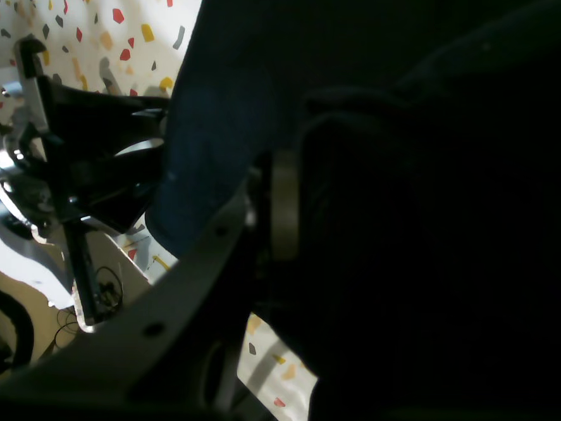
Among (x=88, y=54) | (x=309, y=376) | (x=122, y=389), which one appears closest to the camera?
(x=122, y=389)

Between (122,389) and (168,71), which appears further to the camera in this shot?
(168,71)

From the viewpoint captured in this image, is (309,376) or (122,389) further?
(309,376)

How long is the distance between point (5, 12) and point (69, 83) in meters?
0.116

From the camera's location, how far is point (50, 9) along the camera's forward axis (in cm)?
29.1

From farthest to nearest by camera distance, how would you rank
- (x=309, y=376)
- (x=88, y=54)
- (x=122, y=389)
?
(x=88, y=54), (x=309, y=376), (x=122, y=389)

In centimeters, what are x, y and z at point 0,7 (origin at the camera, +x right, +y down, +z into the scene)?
(-26.4, -19.2, 33.8)

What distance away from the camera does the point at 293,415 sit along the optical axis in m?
0.238

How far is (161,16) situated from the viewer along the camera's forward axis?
0.721 feet

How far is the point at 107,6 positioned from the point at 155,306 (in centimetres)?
26.2

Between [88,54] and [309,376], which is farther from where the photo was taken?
[88,54]

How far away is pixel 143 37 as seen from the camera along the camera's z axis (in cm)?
23.4

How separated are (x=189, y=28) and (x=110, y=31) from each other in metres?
0.083

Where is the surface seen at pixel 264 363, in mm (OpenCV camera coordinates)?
(-11, 105, 241)

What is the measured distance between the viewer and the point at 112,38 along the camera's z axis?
253 mm

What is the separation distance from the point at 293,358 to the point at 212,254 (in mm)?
171

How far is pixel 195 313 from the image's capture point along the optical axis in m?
0.063

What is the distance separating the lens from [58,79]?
0.310 metres

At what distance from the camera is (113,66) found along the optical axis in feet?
0.858

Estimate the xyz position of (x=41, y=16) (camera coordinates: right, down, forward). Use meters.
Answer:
(-0.201, -0.163, 0.300)

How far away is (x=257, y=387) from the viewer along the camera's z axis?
24.9 centimetres

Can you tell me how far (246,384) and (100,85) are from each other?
0.831 ft

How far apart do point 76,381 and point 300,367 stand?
195 millimetres
